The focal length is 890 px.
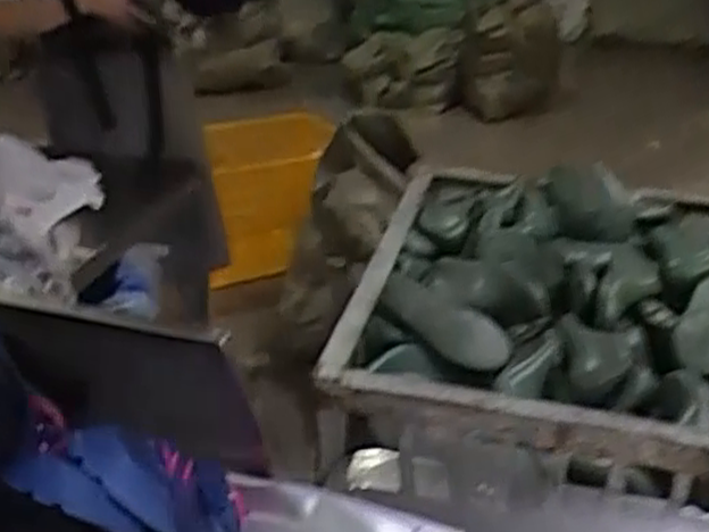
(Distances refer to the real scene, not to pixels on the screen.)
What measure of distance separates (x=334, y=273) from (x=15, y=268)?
1267mm

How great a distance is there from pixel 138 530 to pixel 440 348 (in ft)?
2.073

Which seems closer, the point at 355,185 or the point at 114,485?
the point at 114,485

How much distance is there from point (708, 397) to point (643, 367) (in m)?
0.089

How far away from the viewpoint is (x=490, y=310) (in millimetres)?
1326

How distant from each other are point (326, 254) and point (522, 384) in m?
1.174

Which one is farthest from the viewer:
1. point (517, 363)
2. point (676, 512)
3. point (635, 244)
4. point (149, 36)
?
point (149, 36)

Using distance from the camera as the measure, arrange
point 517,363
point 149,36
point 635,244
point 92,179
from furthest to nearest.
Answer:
point 149,36 → point 635,244 → point 92,179 → point 517,363

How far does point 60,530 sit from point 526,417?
503 millimetres

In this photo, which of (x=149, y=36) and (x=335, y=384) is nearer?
(x=335, y=384)

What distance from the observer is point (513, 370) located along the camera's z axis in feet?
3.870

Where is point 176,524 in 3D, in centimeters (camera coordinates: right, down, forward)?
(-16.2, 23.5, 81.6)

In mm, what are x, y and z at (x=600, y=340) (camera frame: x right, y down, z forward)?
(342, 104, 1226)

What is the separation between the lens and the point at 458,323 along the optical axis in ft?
4.221

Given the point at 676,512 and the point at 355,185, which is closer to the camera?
the point at 676,512

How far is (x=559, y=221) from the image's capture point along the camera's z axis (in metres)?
1.586

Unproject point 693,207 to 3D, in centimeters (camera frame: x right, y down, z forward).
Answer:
(58.3, -10.1, 151.1)

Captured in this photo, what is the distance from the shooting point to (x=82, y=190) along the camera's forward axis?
51.03 inches

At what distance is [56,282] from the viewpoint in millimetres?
1142

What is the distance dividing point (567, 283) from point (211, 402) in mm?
588

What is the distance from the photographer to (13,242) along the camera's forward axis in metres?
1.117

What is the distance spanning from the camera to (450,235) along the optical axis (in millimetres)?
1498

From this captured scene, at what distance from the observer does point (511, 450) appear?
1.021m
